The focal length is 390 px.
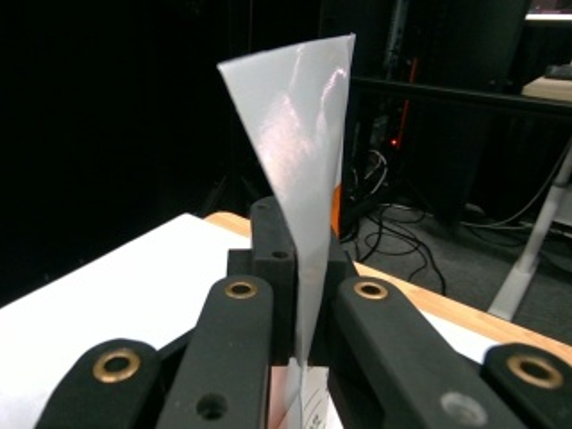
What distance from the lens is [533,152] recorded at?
1.576 metres

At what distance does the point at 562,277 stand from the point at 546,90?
86.7 cm

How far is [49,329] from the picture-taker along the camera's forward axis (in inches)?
14.93

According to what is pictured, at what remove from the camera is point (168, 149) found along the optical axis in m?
1.250

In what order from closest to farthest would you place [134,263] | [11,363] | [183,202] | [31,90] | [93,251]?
[11,363]
[134,263]
[31,90]
[93,251]
[183,202]

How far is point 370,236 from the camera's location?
179.9cm

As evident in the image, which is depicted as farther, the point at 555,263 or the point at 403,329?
the point at 555,263

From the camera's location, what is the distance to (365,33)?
1567 mm

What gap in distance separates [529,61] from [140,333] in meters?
1.754

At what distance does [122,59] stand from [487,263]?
153.0 centimetres

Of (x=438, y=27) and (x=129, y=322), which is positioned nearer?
(x=129, y=322)

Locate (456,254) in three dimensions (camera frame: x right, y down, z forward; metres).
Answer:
(0.703, 0.167, 1.685)

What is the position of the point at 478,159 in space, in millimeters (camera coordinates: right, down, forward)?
(675, -193, 1442)

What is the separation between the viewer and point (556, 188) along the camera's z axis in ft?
4.447

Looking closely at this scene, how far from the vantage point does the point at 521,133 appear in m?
1.572

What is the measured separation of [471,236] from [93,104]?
161.6 centimetres

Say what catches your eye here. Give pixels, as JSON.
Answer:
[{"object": "pouch", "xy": [301, 134]}]

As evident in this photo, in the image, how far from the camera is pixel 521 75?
1602 millimetres
